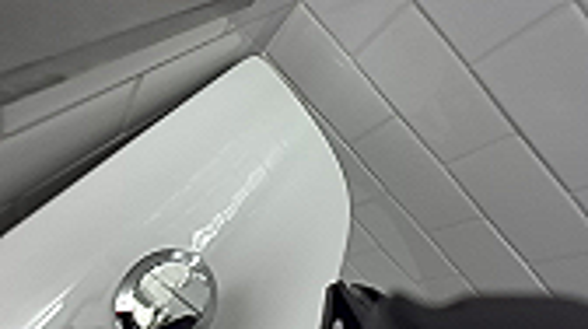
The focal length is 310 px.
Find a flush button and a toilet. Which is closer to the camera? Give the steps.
Flush button: pixel (166, 295), depth ≈ 20.0 cm
Toilet: pixel (222, 190), depth ≈ 25.1 cm
Comparison: 20.0 < 25.1
Closer to the camera: flush button
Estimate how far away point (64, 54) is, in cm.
12.9
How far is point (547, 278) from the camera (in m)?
0.367
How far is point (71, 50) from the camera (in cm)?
13.0
